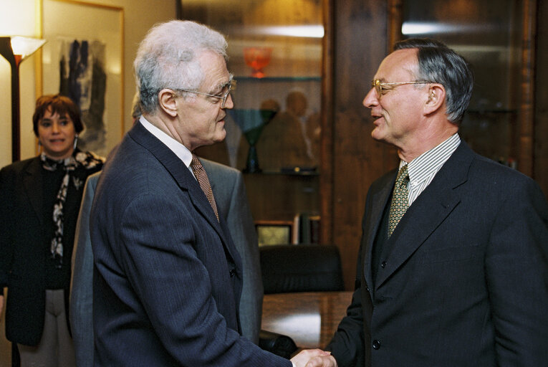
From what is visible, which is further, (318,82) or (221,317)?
(318,82)

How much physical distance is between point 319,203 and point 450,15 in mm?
1655

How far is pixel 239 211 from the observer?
234 centimetres

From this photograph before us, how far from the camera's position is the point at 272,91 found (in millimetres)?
4316

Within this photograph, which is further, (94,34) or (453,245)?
(94,34)

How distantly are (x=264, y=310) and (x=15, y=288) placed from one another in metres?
1.28

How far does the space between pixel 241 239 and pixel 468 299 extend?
103 cm

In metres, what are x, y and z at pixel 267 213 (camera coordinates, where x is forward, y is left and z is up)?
(4.37, 0.05, -0.22)

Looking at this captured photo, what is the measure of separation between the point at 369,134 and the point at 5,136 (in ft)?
7.52

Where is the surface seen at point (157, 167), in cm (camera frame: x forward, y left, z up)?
(143, 28, 4)

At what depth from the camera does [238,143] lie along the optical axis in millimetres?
4324

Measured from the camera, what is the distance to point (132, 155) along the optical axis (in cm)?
146

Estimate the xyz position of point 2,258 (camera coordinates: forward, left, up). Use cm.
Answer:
(304, 139, -38)

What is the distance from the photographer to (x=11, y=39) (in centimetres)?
319

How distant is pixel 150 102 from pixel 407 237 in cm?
77

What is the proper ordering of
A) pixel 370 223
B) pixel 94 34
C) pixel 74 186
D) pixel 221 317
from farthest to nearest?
pixel 94 34, pixel 74 186, pixel 370 223, pixel 221 317

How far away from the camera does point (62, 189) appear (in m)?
3.17

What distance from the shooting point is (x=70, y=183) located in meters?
3.19

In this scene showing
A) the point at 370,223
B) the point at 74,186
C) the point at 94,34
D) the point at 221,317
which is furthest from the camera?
the point at 94,34

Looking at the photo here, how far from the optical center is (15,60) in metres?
3.21

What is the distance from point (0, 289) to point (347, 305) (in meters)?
1.76

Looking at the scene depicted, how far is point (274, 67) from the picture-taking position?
4336mm

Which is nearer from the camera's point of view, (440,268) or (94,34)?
(440,268)
